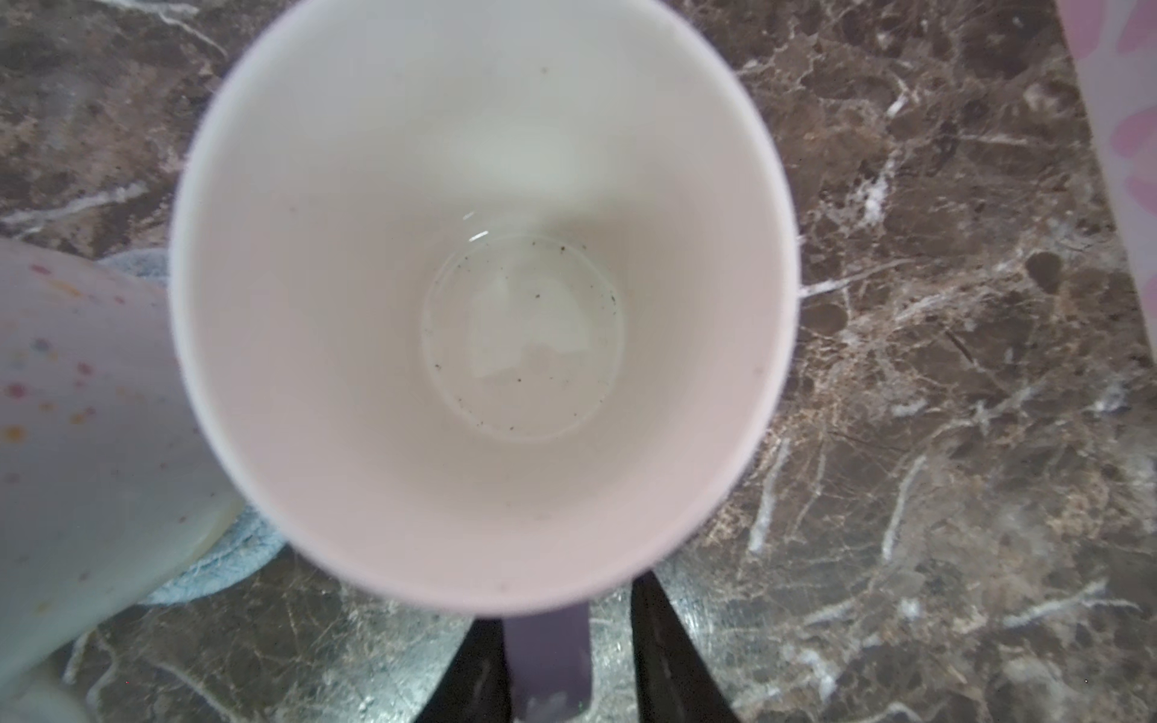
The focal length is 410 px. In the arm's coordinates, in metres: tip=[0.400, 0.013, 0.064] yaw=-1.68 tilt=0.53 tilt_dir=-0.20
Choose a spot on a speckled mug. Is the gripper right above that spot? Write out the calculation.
Speckled mug: pixel (118, 498)
Spot straight below the gripper: (569, 593)
Gap right in the picture ~ -0.087 m
Gap up in the picture ~ 0.024 m
Picture right, in the arm's axes = (cos(yaw), sin(yaw)) = (cos(-1.68), sin(-1.68)) = (-0.109, -0.994)
Picture up, in the arm's axes = (-sin(yaw), cos(yaw)) = (0.994, -0.109)
Move = gap right * picture right + gap up * picture up = -0.087 * (-0.109, -0.994) + 0.024 * (0.994, -0.109) = (0.033, 0.084) m
New position = tip + move = (0.400, 0.013) + (0.033, 0.084) = (0.433, 0.097) m
Length of the move = sqrt(0.033**2 + 0.084**2) = 0.090 m
Lined up (within 0.02 m)? 0.090 >= 0.02, so no
